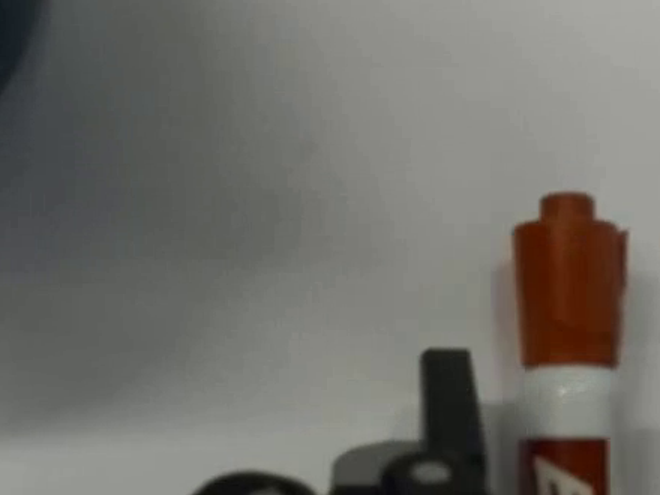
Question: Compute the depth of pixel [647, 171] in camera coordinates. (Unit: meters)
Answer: 0.202 m.

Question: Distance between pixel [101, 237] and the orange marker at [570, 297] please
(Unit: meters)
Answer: 0.078 m.

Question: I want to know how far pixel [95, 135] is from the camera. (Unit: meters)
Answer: 0.190 m.

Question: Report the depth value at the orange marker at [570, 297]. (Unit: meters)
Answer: 0.177 m.

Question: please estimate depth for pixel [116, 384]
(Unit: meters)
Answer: 0.181 m.

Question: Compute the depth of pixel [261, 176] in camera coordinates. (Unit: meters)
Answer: 0.192 m.

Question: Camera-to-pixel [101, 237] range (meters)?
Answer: 0.186 m.

